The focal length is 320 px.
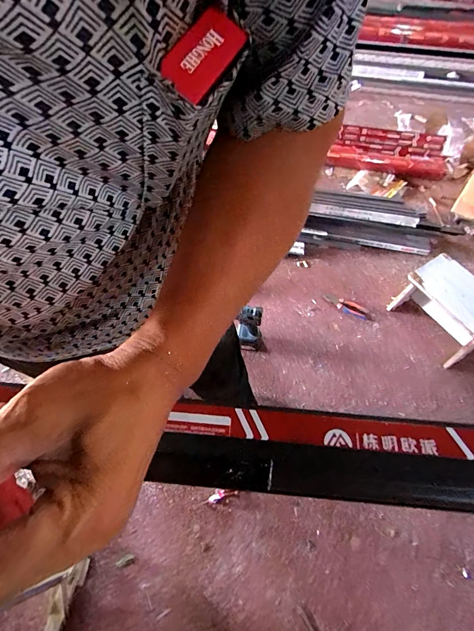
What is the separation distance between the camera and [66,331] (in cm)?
32.2

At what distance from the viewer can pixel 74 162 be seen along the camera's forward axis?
18.1 centimetres

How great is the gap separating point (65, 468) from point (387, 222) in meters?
1.526

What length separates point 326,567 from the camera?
3.050 feet

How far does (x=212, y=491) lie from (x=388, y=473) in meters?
0.891

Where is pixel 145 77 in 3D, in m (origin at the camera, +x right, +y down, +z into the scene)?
(-0.040, -0.105, 0.143)

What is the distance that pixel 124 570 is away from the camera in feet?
3.076

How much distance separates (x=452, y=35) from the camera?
1720 millimetres

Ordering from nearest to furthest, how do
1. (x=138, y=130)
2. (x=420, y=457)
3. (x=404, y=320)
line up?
(x=138, y=130), (x=420, y=457), (x=404, y=320)

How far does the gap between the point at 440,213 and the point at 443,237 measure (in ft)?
0.406

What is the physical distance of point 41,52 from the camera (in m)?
0.123

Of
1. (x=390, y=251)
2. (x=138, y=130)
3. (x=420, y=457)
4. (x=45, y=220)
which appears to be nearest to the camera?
(x=138, y=130)

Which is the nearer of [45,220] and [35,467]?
[35,467]

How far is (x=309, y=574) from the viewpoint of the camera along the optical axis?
92.3 centimetres

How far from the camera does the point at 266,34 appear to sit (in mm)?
176

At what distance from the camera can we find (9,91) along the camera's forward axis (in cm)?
13.8

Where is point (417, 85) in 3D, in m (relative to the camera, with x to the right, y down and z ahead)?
(1.095, -1.401, 1.971)

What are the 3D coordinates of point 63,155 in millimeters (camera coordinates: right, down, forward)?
(-93, -86, 174)

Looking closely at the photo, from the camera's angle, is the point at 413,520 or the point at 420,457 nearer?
the point at 420,457

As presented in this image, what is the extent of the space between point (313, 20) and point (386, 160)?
176.6 cm

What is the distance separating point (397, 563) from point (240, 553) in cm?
44.6

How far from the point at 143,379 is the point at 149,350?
0.019 m

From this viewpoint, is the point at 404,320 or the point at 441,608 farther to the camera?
the point at 404,320
